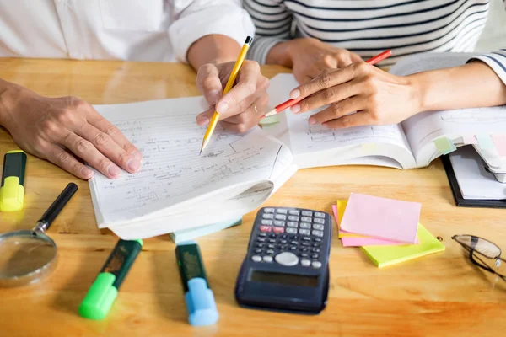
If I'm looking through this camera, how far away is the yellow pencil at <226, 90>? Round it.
It's 99 centimeters away.
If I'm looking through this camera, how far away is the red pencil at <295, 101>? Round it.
It's 100 centimeters away.
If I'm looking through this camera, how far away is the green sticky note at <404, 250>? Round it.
It's 86 centimeters away.
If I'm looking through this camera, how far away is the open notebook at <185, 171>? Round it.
It's 93 centimeters away.
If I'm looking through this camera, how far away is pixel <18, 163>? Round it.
It's 95 centimeters away.
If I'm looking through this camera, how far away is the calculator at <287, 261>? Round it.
It's 82 centimeters away.
